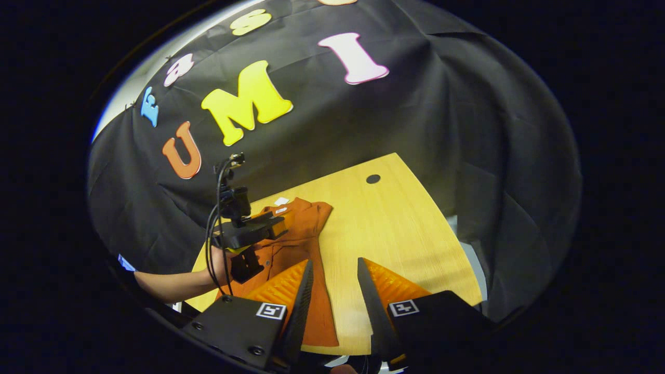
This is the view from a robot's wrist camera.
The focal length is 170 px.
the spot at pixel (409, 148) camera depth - 26.6 in.
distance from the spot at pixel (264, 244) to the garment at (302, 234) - 6.5 in.
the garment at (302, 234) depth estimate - 19.7 in.
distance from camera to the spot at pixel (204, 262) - 21.7 in.
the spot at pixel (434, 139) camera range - 25.2 in.
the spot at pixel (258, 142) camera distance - 24.1 in.
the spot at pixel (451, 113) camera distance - 21.3 in.
